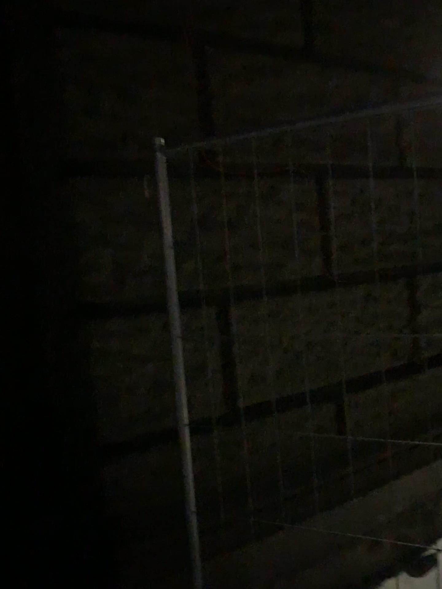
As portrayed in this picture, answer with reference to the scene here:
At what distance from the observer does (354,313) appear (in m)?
2.37

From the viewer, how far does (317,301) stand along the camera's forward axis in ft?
7.38

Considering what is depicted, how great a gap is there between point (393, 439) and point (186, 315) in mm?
1377

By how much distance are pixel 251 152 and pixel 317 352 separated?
3.09 ft

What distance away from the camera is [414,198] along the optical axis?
2.61m

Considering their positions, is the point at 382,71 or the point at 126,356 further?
the point at 382,71

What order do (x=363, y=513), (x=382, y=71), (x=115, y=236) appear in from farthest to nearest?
(x=382, y=71), (x=363, y=513), (x=115, y=236)

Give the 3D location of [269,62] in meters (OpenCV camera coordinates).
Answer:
(0.21, -0.97, 2.11)

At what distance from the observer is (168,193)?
1884mm

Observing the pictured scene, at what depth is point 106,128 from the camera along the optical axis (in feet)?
5.73

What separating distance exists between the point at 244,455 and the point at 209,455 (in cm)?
17

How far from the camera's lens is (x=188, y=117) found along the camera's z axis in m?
1.91

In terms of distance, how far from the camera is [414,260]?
2.64 m

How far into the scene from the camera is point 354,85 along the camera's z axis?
2383 mm

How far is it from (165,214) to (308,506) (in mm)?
1485

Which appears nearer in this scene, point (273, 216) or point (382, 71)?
point (273, 216)

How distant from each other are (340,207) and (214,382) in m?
1.02

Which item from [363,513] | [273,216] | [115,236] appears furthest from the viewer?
[363,513]

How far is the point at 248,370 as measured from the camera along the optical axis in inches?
80.9

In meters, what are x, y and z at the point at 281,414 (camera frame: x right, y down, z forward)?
(0.27, 0.55, 2.16)

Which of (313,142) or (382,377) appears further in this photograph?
(382,377)

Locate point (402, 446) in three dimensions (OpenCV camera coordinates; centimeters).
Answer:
(95, 83, 256)

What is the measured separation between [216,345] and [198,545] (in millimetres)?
789
